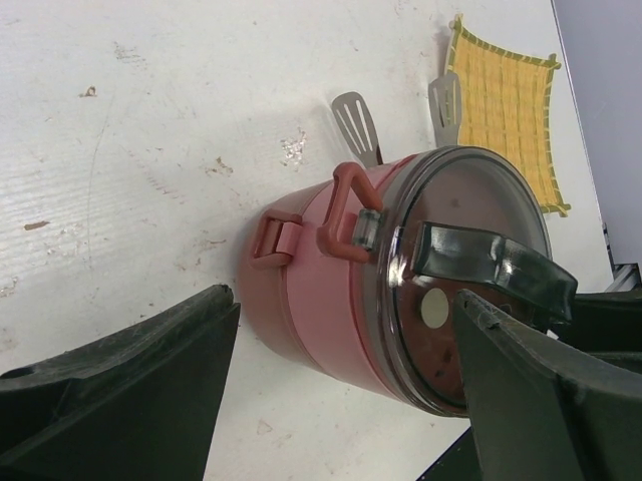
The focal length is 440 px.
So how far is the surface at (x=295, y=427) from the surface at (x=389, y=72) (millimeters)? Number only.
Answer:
349
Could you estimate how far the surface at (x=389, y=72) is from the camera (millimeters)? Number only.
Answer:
441
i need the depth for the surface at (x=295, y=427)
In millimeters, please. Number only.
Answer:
363
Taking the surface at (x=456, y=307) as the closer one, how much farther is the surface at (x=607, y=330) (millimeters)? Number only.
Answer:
130
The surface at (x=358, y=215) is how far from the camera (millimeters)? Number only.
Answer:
204
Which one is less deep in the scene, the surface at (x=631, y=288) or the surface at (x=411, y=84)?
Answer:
surface at (x=411, y=84)
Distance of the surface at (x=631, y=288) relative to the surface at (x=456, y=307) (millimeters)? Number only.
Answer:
772
